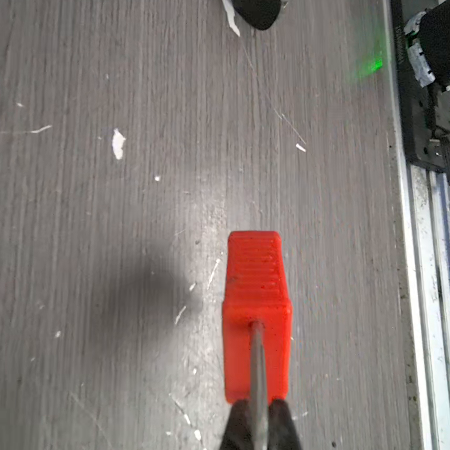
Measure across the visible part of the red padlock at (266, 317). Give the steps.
Actual size ≈ 2.0 cm
Edge pixels: (222, 317), (292, 317)
Size in the image = 292 − 222 = 70 px
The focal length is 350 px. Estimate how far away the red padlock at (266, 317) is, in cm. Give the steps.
Distance = focal length × actual size ÷ size in the image = 350 × 2.0 ÷ 70 = 10.0 cm
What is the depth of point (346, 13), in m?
0.283
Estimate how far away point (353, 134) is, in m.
0.265
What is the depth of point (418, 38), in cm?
30.6
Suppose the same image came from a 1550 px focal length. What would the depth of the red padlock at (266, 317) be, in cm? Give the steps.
Distance = focal length × actual size ÷ size in the image = 1550 × 2.0 ÷ 70 = 44.3 cm
